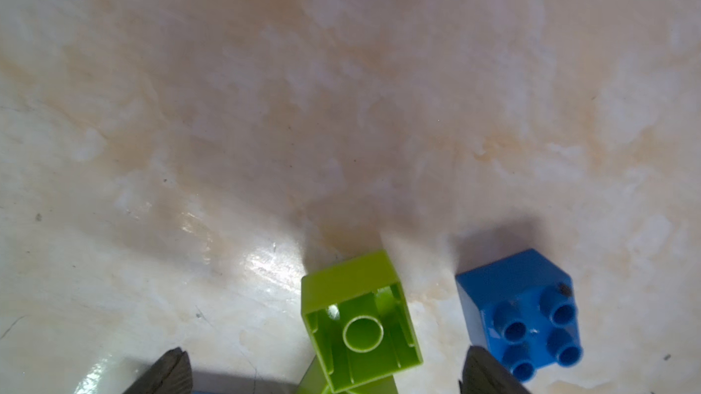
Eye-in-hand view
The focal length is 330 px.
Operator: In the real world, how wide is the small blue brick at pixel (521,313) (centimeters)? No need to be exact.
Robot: Approx. 3 cm
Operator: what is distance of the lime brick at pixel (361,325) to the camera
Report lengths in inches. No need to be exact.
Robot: Approx. 4 in
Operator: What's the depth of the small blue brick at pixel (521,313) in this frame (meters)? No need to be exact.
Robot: Approx. 0.11 m
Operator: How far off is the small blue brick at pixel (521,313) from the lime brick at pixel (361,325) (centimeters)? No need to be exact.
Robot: Approx. 5 cm
